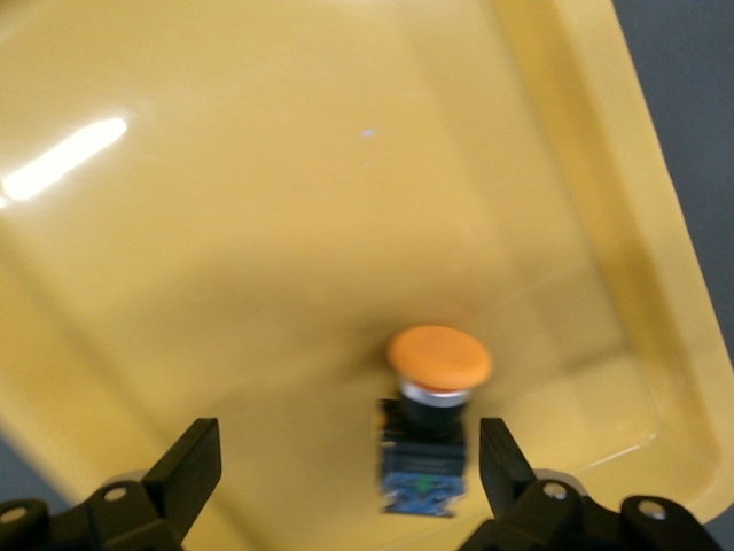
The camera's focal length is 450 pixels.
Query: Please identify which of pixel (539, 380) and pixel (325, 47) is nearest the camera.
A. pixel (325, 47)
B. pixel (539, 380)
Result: A.
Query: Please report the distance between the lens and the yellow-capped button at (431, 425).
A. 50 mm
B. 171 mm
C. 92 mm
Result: B.
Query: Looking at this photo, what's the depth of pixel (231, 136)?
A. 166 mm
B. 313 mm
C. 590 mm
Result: A.
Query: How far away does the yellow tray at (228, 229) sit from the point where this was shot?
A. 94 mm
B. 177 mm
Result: B.
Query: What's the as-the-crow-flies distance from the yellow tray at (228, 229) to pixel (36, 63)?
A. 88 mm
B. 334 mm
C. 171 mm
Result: A.
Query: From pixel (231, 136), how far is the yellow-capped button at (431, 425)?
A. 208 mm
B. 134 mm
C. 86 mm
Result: B.
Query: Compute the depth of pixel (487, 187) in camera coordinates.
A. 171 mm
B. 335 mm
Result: A.
